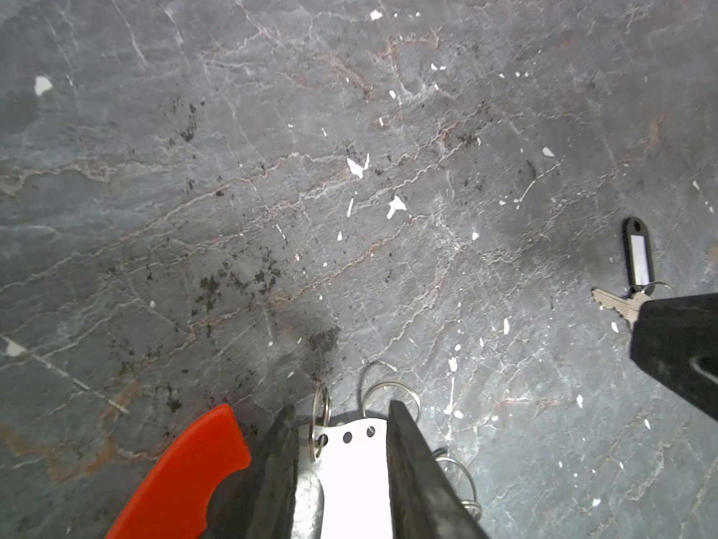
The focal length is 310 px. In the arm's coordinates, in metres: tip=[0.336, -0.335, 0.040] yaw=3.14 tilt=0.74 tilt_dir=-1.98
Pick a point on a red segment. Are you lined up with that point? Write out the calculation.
Red segment: at (189, 469)
Spot straight below the gripper: (317, 404)
Gap right in the image ≈ -0.043 m
Gap up in the image ≈ -0.012 m
Image right, in the arm's axes = (cos(yaw), sin(yaw)) = (cos(3.14), sin(3.14)) = (-1.000, 0.002)
Image up, in the arm's axes = (-sin(yaw), cos(yaw)) = (-0.002, -1.000)
Move = gap right × image right + gap up × image up = -0.043 × (-1.000, 0.002) + (-0.012) × (-0.002, -1.000) = (0.043, 0.012) m
Goal = tip + move = (0.336, -0.335) + (0.043, 0.012) = (0.379, -0.323) m
Length of the move = √(0.043² + 0.012²) = 0.045 m
Lined up (within 0.02 m)? 0.045 ≥ 0.02, so no
